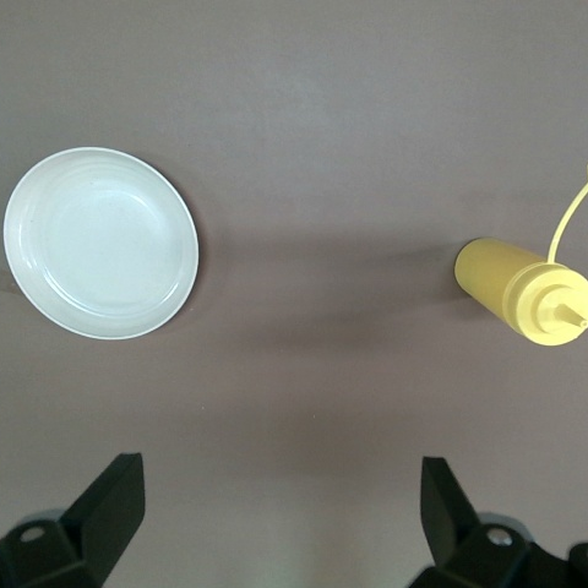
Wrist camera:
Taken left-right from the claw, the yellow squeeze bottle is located 0.18 m right.
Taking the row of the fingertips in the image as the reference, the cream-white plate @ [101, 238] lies above it.
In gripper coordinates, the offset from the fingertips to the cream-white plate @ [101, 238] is 0.22 m left, 0.08 m up and 0.35 m forward.
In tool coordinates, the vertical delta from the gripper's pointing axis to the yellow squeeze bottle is 0.04 m up.
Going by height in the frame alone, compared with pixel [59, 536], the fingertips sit higher.
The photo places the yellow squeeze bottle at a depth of 0.36 m.
